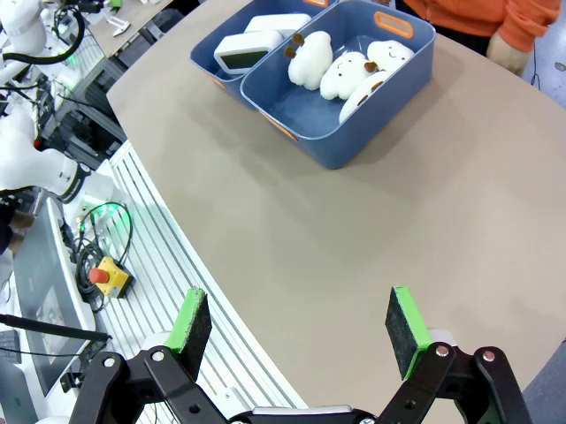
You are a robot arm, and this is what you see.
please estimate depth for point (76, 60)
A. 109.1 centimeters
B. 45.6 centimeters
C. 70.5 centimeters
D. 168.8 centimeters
D
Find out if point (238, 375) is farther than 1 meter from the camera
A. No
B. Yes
A
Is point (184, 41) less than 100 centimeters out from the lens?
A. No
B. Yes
B
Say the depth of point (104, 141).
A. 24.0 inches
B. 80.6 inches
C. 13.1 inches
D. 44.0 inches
B
